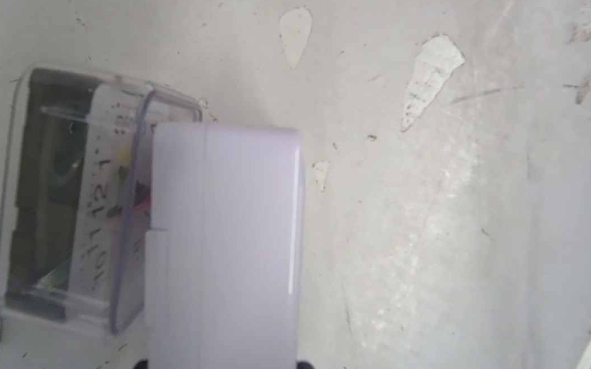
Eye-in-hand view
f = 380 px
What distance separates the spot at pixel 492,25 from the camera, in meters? About 0.135 meters from the camera.
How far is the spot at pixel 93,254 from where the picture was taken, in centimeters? Close to 8.0 centimeters.
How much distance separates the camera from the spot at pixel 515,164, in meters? Depth: 0.140 meters.
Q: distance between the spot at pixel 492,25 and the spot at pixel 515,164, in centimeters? About 4.3 centimeters.
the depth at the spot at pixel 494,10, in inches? The spot at pixel 494,10 sits about 5.3 inches away.
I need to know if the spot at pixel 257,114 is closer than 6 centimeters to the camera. no
